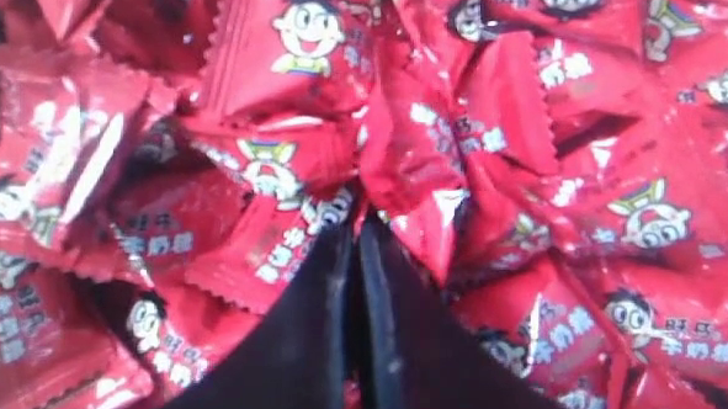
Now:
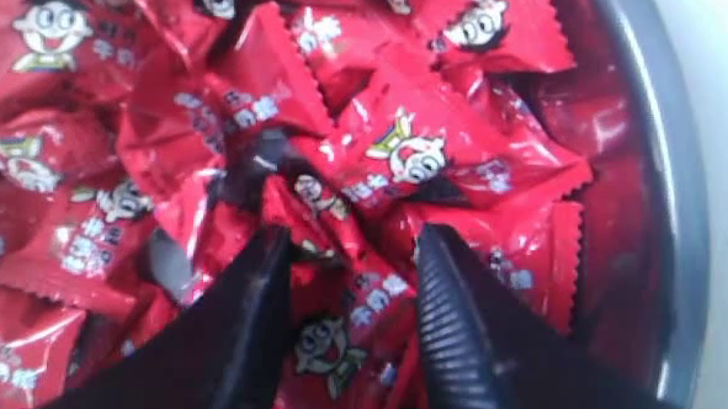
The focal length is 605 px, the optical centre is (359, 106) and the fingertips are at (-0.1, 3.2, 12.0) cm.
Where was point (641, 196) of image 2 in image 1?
out of view
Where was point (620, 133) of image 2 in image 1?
out of view
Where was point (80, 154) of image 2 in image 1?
[327, 165]
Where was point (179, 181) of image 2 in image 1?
[419, 205]
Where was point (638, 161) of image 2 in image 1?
out of view
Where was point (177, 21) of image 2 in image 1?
[435, 41]
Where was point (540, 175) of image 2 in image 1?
out of view
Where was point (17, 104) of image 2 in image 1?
[270, 105]
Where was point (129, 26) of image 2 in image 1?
[368, 35]
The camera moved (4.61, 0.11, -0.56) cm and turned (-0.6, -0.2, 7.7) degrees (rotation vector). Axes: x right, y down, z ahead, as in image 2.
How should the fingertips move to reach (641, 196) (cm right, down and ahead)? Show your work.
Match in image 1: out of view, so can't triangulate
Estimated depth ≈ 11.5 cm
Right of the camera = (x - centre x) * depth / focal length = (641 - 359) * 11.5 / 605 = 5.4 cm
Down from the camera = (y - centre y) * depth / focal length = (196 - 106) * 11.5 / 605 = 1.7 cm
From the fingertips = (right, down, depth) - fingertips = (5.4, 1.7, 11.5) - (-0.1, 3.2, 12.0) = (5.5, -1.5, -0.5) cm
Between the fingers? no
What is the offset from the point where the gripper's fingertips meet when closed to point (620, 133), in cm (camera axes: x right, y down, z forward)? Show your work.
Match in image 1: out of view, so can't triangulate
Estimated depth ≈ 11.7 cm
Right of the camera = (x - centre x) * depth / focal length = (620 - 359) * 11.7 / 605 = 5.0 cm
Down from the camera = (y - centre y) * depth / focal length = (133 - 106) * 11.7 / 605 = 0.5 cm
From the fingertips = (right, down, depth) - fingertips = (5.0, 0.5, 11.7) - (-0.1, 3.2, 12.0) = (5.1, -2.7, -0.3) cm
Between the fingers? no
